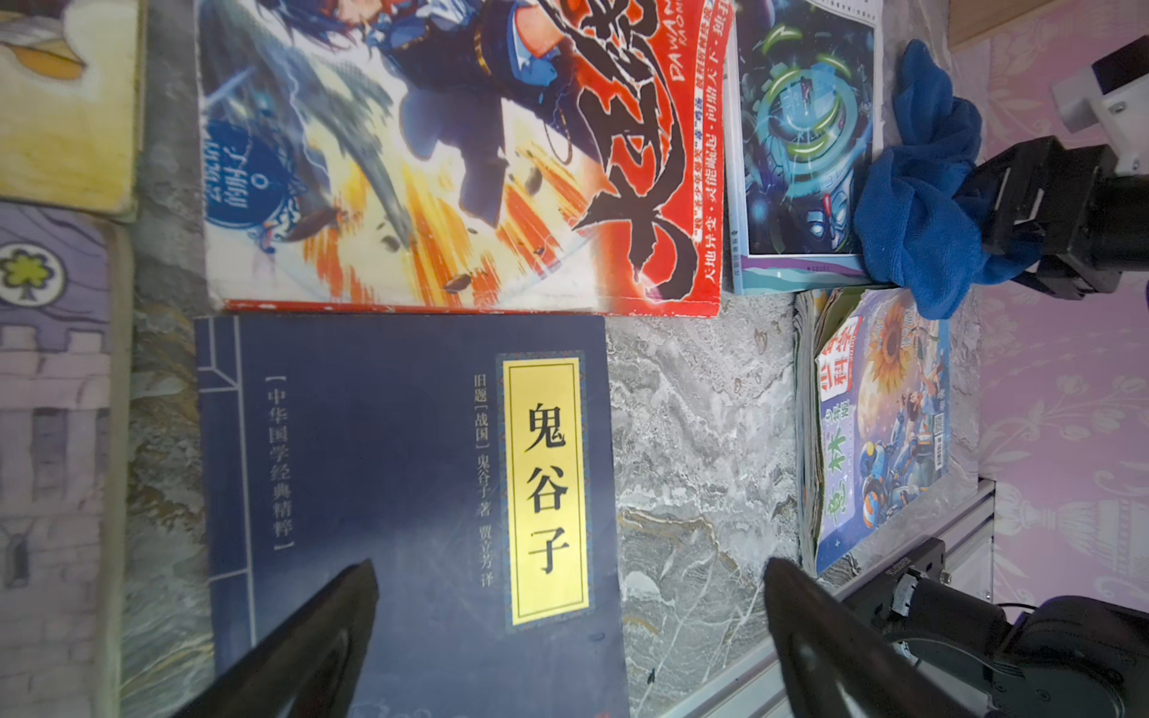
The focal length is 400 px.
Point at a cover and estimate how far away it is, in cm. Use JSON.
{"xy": [883, 360], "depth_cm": 32.8}
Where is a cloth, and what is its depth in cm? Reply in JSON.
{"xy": [919, 228], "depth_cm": 29.8}
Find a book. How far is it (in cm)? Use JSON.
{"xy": [409, 442], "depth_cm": 13.8}
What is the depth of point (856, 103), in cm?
29.7
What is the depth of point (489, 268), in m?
0.146
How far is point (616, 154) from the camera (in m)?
0.173
